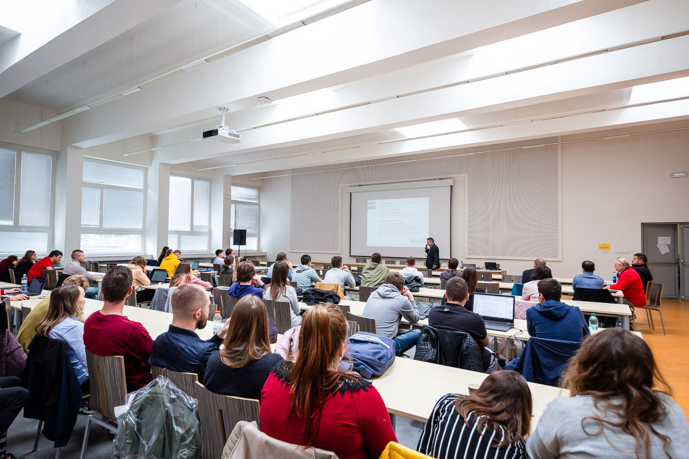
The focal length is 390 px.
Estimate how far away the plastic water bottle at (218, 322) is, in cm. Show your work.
Opposite edges: (217, 310), (216, 333)
Actual size ≈ 21.4 cm
Size in the image = √((217 − 216)² + (333 − 310)²) = 23 px
Distance from the camera = focal length × actual size ÷ size in the image = 390 × 21.4 ÷ 23 = 362.9 cm
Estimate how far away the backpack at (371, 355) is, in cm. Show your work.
Opposite edges: (347, 350), (395, 350)
Actual size ≈ 27.2 cm
Size in the image = 395 − 347 = 48 px
Distance from the camera = focal length × actual size ÷ size in the image = 390 × 27.2 ÷ 48 = 221.0 cm
